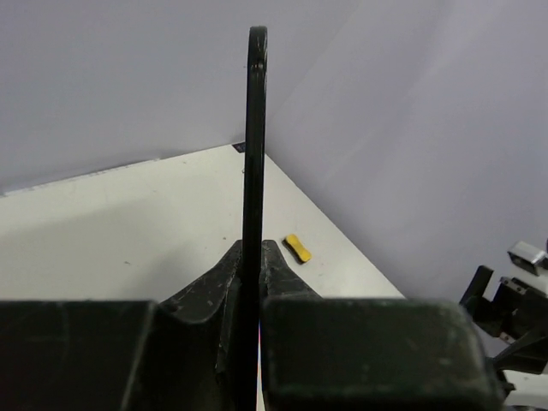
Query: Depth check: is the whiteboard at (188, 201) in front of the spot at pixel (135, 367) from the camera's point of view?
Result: no
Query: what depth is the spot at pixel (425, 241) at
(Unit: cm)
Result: 92
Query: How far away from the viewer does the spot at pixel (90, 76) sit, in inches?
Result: 17
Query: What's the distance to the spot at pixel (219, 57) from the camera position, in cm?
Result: 59
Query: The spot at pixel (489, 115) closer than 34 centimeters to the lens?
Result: no
